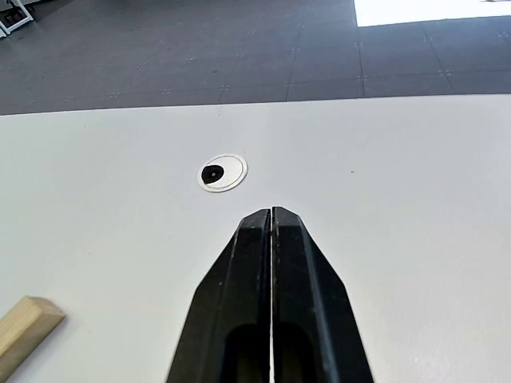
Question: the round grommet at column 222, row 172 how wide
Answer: 6.1 centimetres

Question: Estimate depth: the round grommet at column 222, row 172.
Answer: 29.1 centimetres

